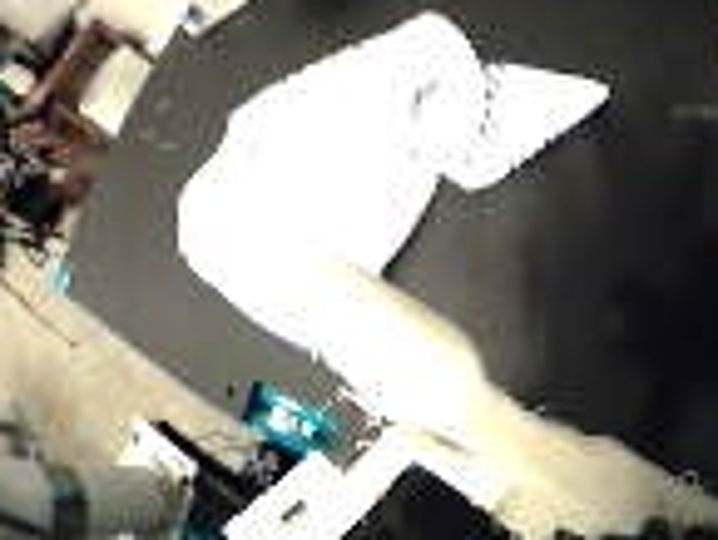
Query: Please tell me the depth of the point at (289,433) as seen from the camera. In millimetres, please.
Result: 341 mm
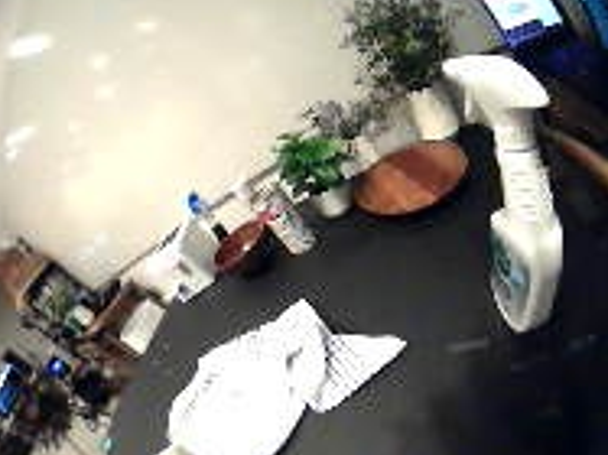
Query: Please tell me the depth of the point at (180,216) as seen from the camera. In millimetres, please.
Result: 1042 mm
